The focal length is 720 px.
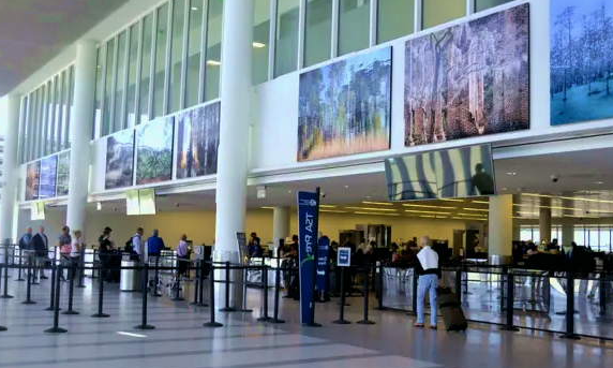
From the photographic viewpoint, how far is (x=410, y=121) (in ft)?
44.6

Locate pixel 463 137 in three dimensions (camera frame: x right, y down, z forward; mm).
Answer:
(2734, -802, 12409)

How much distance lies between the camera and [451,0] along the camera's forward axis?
43.4 ft

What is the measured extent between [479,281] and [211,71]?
11502mm

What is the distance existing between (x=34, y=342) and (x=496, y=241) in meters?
14.5

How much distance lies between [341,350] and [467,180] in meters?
4.08

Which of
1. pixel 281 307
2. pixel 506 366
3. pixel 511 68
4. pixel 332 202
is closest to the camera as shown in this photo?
pixel 506 366

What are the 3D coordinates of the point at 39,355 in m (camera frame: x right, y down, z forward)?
(-3.13, 2.01, 8.61)

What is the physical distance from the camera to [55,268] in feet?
40.3

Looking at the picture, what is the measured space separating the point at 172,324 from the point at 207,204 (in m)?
18.6

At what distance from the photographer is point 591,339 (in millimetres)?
11047

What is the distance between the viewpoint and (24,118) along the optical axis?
4233cm

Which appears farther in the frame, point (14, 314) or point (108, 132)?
point (108, 132)

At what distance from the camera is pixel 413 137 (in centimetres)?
1351

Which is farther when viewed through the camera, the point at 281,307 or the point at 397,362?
the point at 281,307

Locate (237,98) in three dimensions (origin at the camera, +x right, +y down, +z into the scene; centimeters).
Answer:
(-173, -215, 1816)

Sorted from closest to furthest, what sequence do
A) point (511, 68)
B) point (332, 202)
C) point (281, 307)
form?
1. point (511, 68)
2. point (281, 307)
3. point (332, 202)

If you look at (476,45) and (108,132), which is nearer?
(476,45)

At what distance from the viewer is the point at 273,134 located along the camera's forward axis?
17878 mm

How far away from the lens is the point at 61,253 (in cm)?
2027

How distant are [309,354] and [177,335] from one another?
2.48m

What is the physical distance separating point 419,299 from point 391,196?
2442 mm

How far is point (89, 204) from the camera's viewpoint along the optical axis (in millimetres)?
33268
